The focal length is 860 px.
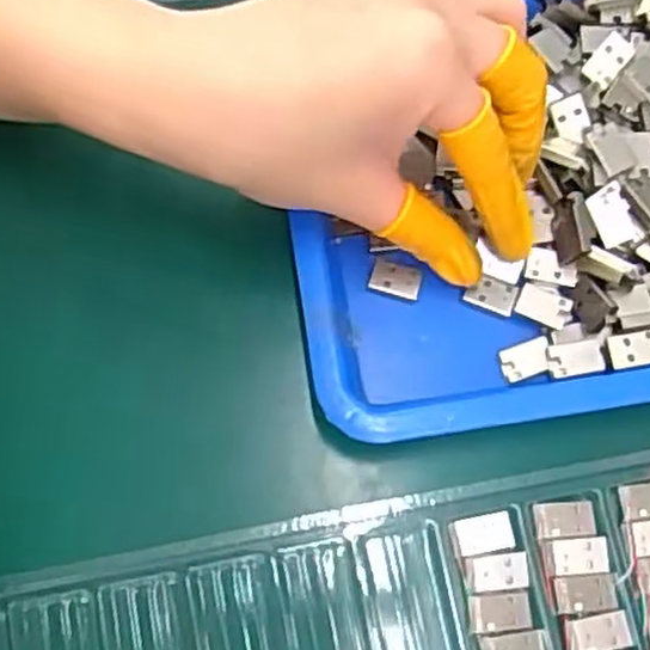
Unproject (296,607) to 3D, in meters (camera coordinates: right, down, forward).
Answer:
(-0.009, 0.093, 0.276)

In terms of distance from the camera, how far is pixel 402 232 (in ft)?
0.912

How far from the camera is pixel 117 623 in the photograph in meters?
0.274

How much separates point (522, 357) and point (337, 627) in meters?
0.111

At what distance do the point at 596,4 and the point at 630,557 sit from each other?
7.90 inches

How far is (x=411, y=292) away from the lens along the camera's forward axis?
0.998 feet

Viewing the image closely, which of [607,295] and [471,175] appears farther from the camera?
[607,295]

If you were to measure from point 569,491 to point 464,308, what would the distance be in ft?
0.239

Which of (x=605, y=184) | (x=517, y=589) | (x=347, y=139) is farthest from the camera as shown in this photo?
(x=605, y=184)

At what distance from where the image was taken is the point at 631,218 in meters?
0.305

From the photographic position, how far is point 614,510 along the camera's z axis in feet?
0.921

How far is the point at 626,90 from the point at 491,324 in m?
0.099

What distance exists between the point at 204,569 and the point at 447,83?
16.7cm

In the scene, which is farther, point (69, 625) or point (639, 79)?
point (639, 79)

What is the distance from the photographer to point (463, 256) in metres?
0.287

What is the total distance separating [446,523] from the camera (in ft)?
0.923

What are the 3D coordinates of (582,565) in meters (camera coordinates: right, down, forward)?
(0.085, 0.079, 0.275)

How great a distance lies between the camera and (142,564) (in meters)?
0.280

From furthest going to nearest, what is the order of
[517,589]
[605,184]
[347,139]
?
[605,184], [517,589], [347,139]

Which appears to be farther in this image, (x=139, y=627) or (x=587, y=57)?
(x=587, y=57)

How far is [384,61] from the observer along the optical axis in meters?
0.233

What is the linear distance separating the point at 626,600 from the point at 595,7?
0.700 feet

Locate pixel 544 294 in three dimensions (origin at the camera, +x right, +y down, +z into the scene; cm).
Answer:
(7.6, -1.0, 29.7)
